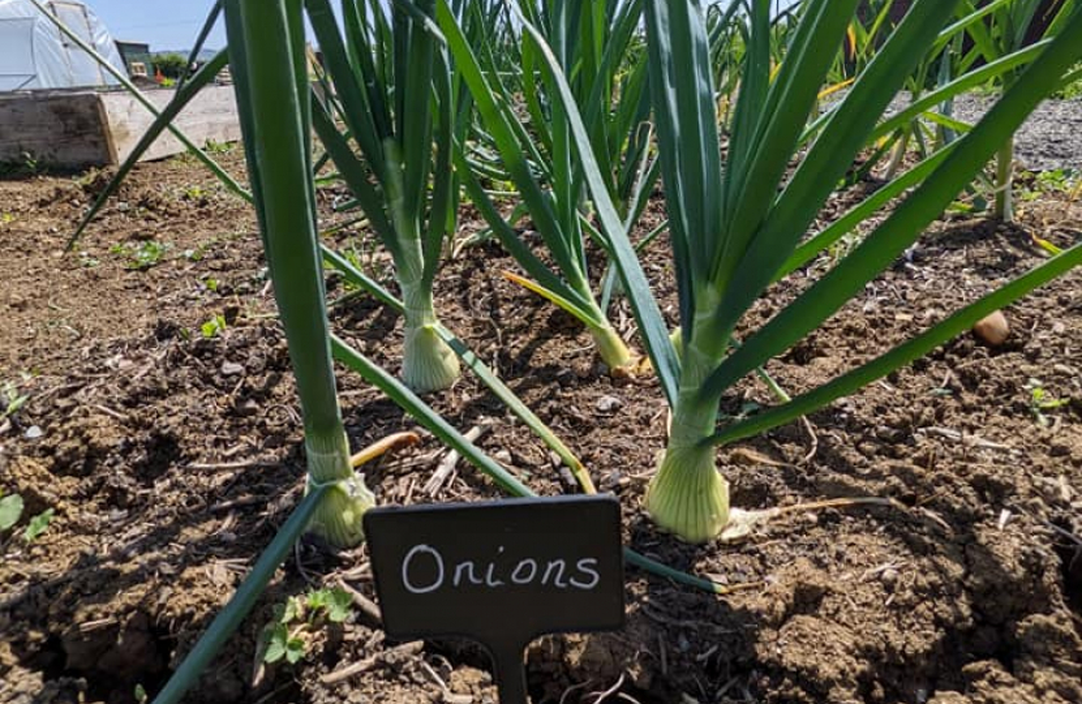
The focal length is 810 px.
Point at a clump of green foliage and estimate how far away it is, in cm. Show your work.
Position in the image: (303, 623)
Edges: (262, 656), (344, 591)
Size in pixels = √((344 − 262)² + (656 − 591)²) = 105 px
Real size ≈ 4.0 cm
Depth = focal length × real size / size in pixels = 810 × 4.0 / 105 = 30.9 cm
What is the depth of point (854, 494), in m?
0.36
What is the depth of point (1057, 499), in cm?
35.4
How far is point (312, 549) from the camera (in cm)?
33.8
